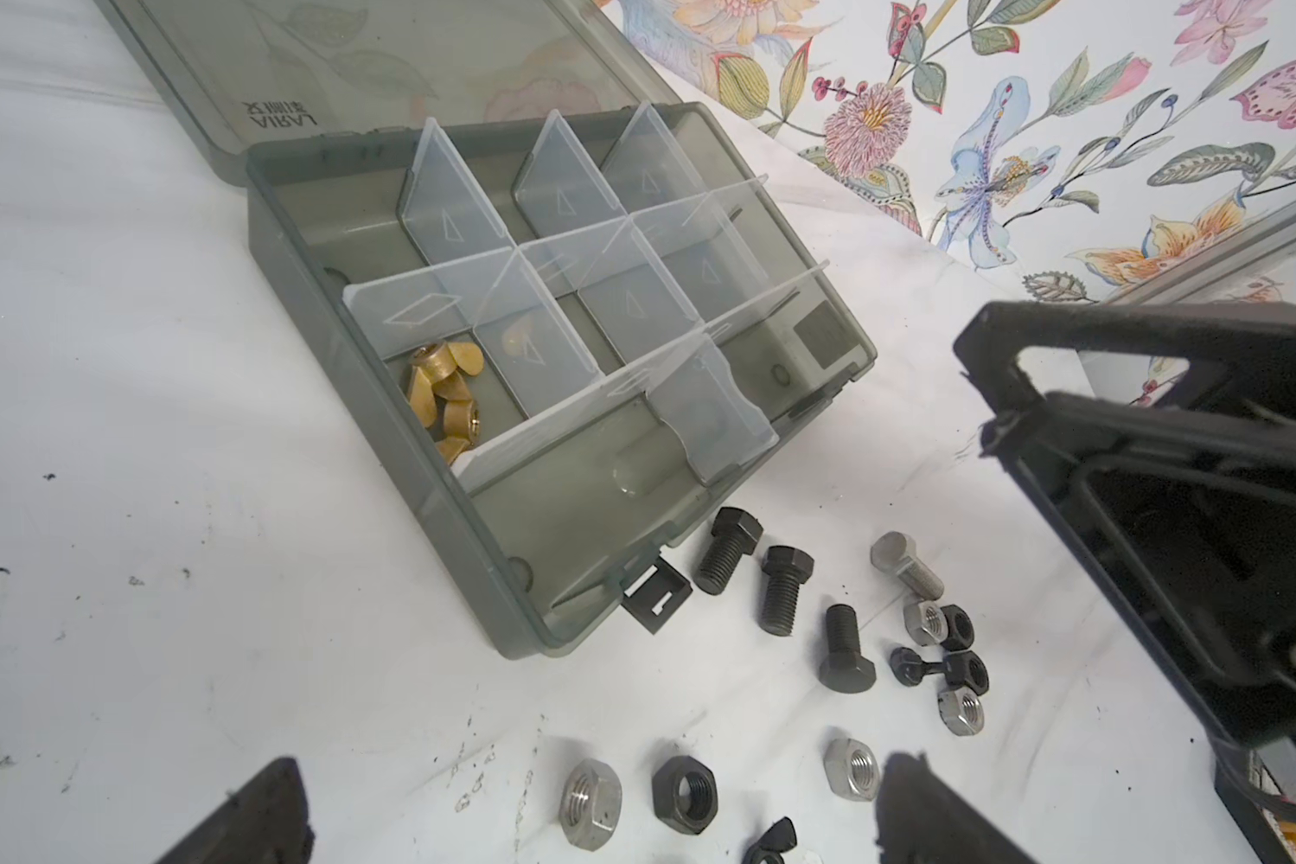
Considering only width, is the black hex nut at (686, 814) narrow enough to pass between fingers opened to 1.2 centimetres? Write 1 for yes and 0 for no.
0

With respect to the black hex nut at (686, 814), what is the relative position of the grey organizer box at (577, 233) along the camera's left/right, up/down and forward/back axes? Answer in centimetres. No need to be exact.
left 4, up 23, forward 2

